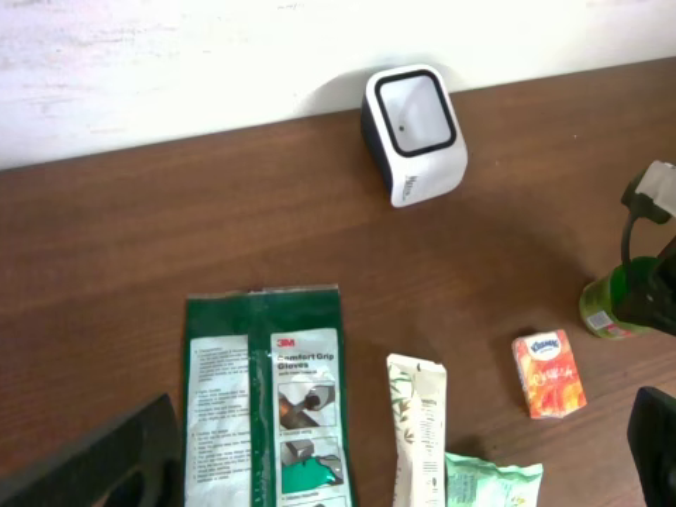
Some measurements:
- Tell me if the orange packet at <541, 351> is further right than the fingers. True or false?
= True
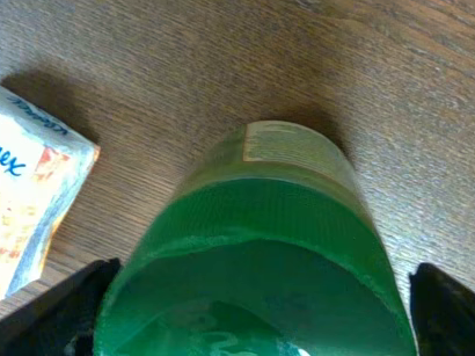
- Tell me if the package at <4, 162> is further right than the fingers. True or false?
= False
